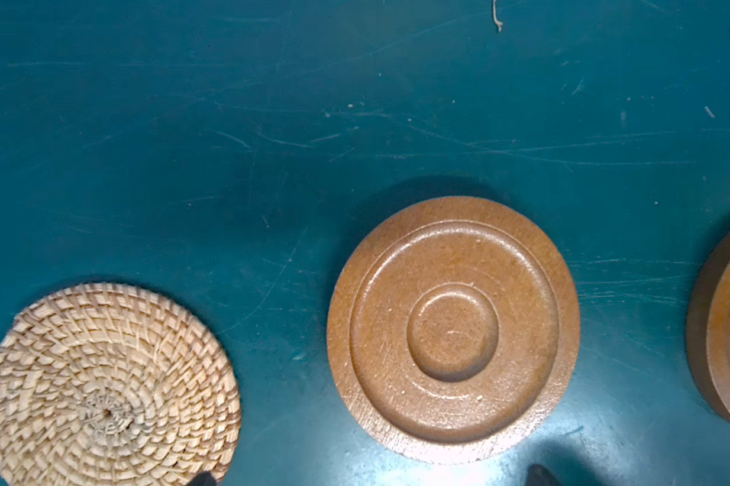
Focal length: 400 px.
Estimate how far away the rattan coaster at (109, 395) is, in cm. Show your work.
Actual size: about 10.7 cm
Edge pixels: (1, 475), (212, 333)
Size in pixels = sqrt((212 - 1)^2 + (475 - 333)^2) = 254 px
Distance = focal length * actual size / size in pixels = 400 * 10.7 / 254 = 16.9 cm
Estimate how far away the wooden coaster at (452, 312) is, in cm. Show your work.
Actual size: about 10.9 cm
Edge pixels: (453, 197), (453, 462)
Size in pixels = 462 - 197 = 265 px
Distance = focal length * actual size / size in pixels = 400 * 10.9 / 265 = 16.5 cm
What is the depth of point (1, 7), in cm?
15.8
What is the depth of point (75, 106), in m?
0.16
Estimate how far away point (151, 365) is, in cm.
17.2
